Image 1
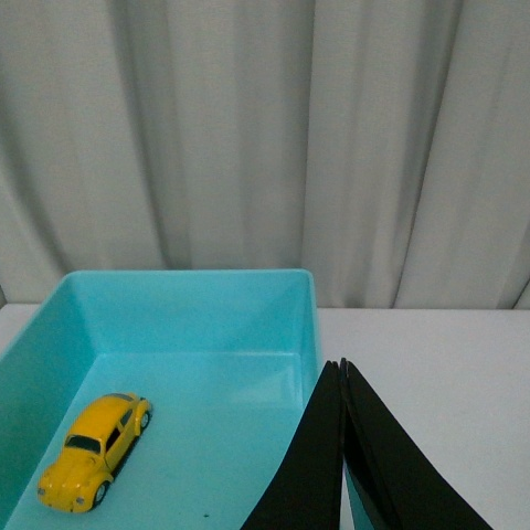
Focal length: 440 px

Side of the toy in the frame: left.
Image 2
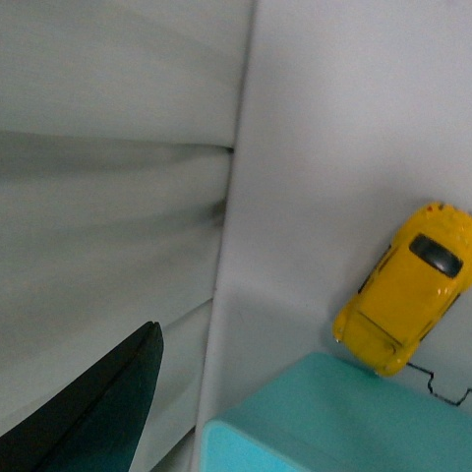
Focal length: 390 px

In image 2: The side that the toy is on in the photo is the right.
